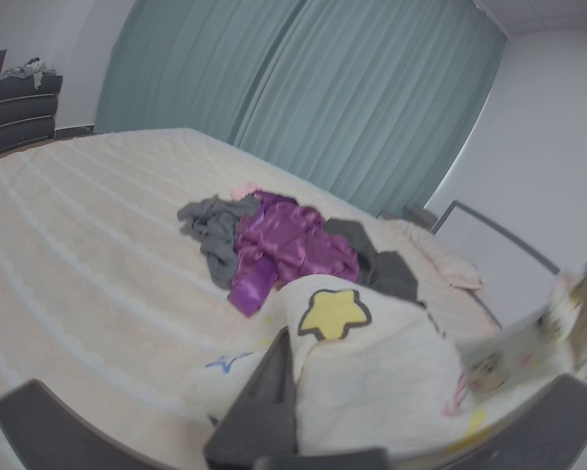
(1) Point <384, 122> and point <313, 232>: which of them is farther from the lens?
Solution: point <384, 122>
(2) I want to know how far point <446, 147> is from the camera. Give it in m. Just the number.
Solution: 1.32
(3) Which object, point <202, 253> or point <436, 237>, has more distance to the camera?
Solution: point <436, 237>
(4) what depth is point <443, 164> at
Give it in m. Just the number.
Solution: 1.40
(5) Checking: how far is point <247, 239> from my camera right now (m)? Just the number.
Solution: 0.29
